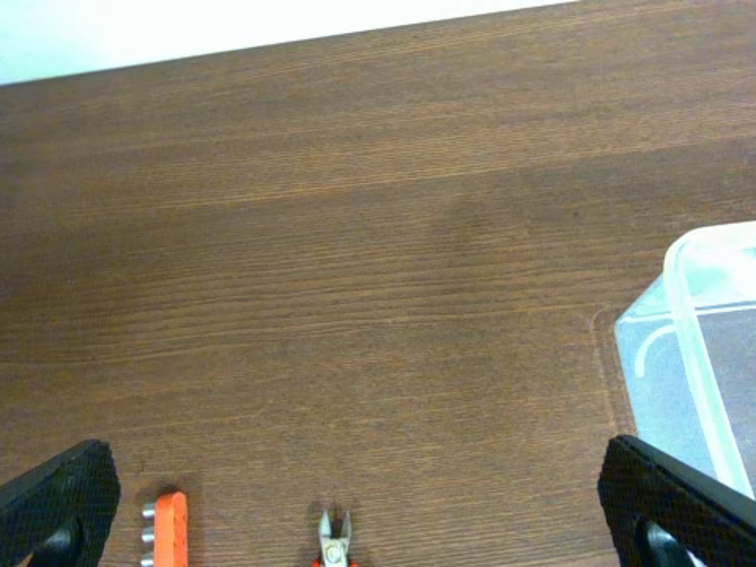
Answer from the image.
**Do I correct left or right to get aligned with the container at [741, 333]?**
Right, as far as I can tell.

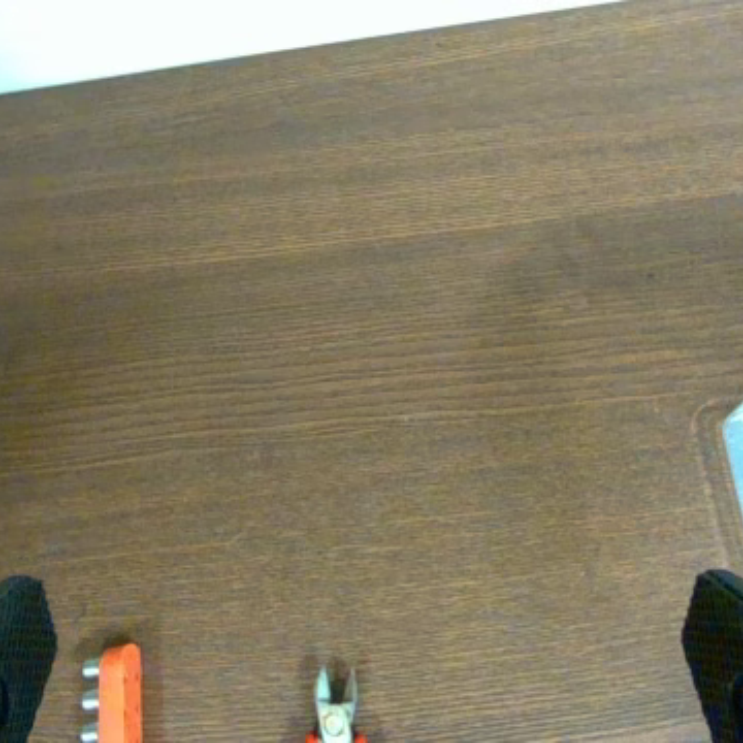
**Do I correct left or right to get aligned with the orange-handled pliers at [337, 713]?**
Left, as far as I can tell.

